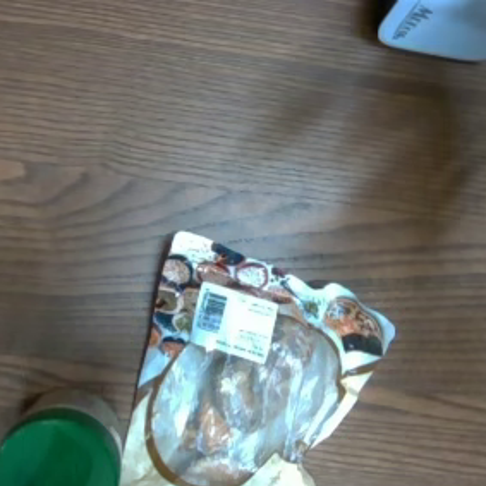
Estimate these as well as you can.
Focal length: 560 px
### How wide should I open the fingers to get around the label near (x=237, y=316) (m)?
0.048

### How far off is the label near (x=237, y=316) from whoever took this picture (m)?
0.340

